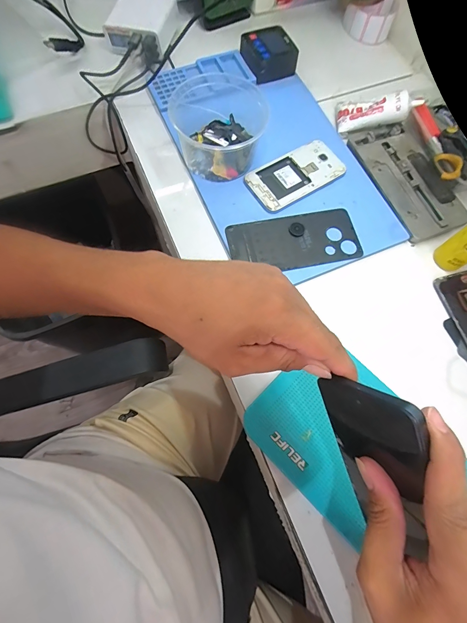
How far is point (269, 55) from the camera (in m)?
0.446
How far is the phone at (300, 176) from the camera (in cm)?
40.8
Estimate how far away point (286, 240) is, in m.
0.377
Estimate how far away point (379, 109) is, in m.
0.413
